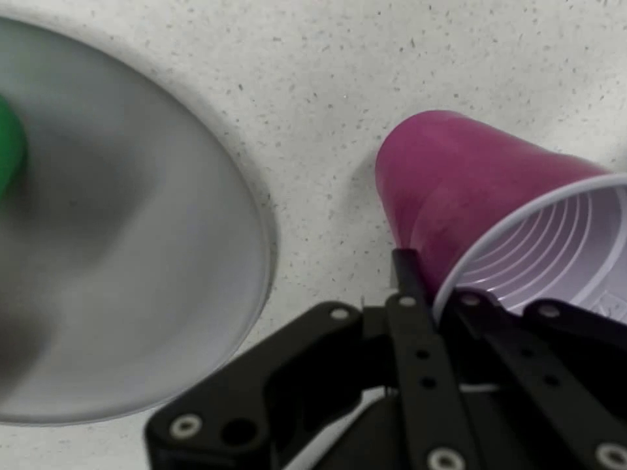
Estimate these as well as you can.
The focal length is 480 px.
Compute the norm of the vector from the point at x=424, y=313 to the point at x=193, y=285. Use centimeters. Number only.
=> 21.3
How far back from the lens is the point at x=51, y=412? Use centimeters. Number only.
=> 33.6
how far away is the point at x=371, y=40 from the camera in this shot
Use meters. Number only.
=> 0.239
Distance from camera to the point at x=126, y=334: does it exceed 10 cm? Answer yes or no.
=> Yes
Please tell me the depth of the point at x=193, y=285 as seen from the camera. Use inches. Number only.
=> 11.8
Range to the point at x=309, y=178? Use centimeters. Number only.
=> 27.7
